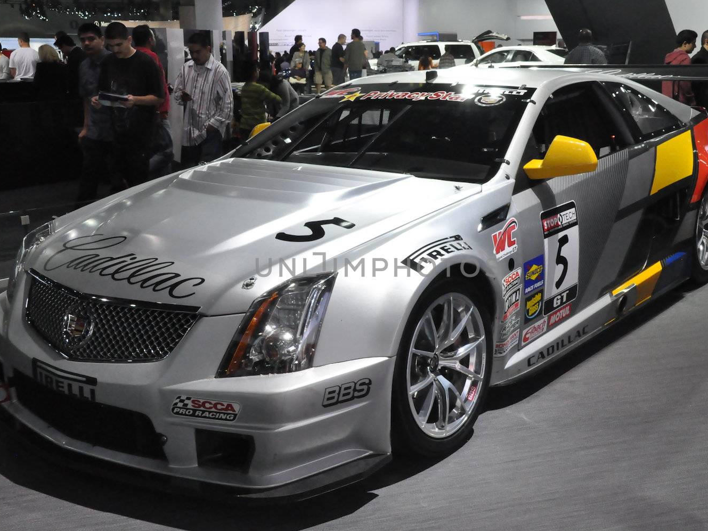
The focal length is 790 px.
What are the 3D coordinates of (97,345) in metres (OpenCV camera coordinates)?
(-0.77, 0.24, 2.39)

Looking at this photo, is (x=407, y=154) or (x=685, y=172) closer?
(x=407, y=154)

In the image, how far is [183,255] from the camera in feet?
8.09

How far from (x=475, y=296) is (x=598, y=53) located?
26.1 feet

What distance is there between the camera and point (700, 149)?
4.40 m

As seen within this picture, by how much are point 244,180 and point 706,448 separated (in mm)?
2024

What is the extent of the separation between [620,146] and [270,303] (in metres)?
2.13

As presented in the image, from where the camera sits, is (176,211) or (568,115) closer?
(176,211)

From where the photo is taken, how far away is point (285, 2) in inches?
930

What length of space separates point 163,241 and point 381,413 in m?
0.91

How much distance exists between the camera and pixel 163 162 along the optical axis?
21.3 ft

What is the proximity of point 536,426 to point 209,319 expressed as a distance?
141 centimetres

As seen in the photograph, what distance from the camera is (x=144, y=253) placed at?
2530 millimetres

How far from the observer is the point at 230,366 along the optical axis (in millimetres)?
2226

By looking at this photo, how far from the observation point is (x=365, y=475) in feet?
7.66

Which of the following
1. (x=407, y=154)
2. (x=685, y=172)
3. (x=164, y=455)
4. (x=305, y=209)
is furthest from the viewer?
(x=685, y=172)

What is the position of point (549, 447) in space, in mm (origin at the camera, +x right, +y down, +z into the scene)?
(707, 659, 2825)

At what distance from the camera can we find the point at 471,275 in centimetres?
273

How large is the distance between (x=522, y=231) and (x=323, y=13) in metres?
21.8

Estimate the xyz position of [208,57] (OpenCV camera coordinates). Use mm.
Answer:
(-1170, -1677, 6362)

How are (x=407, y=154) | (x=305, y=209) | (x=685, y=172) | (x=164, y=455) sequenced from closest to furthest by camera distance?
1. (x=164, y=455)
2. (x=305, y=209)
3. (x=407, y=154)
4. (x=685, y=172)

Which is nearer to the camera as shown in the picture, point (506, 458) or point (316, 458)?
point (316, 458)

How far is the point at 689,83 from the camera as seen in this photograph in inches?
320
